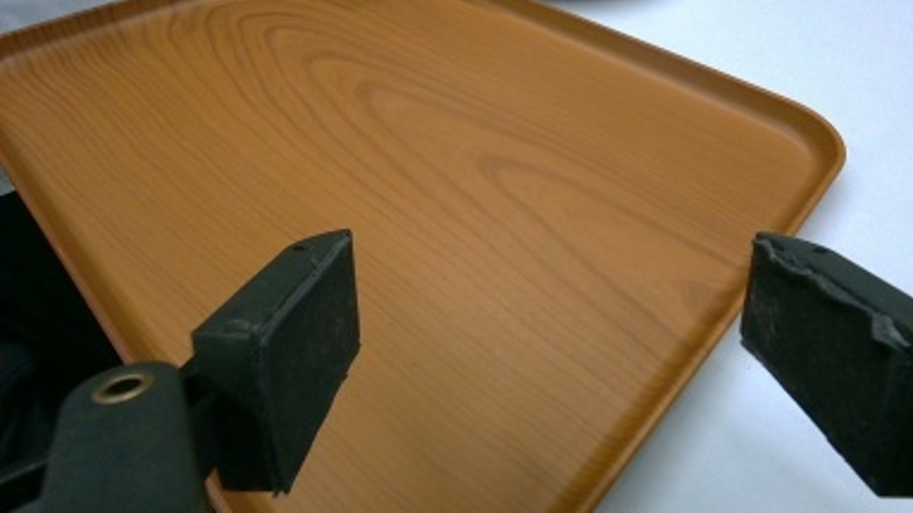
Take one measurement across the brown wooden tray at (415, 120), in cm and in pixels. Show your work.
True span ≈ 27.5 cm
Edge pixels: (41, 229), (799, 229)
Apparent span = 799 - 41 = 758 px
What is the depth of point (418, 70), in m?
0.28
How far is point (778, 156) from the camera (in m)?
0.23
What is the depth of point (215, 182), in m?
0.22
